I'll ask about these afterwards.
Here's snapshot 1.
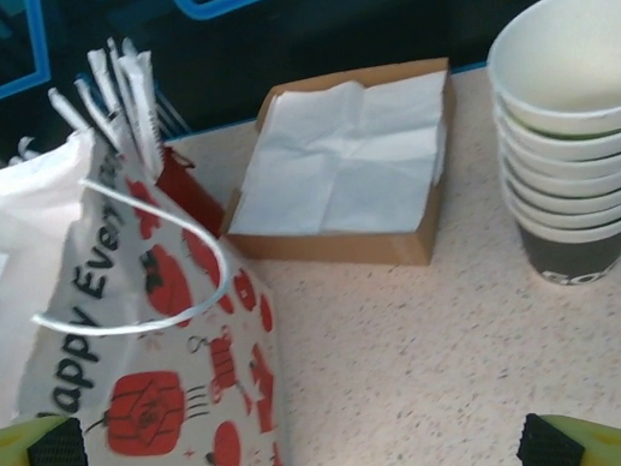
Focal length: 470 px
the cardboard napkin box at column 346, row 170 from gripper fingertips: 403 millimeters
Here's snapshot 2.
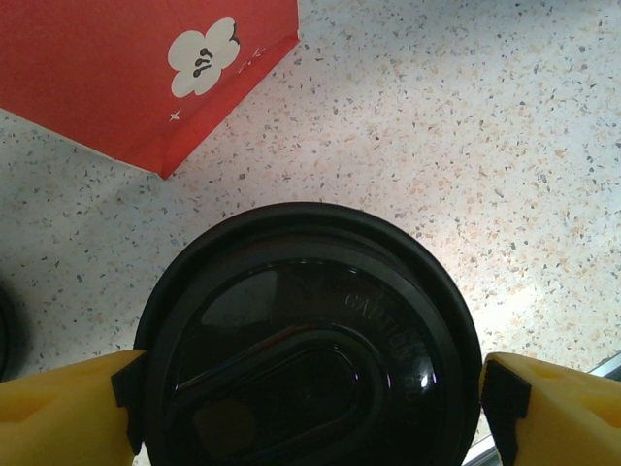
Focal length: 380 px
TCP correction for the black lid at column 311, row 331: Left 1 millimeter; up 12 millimeters
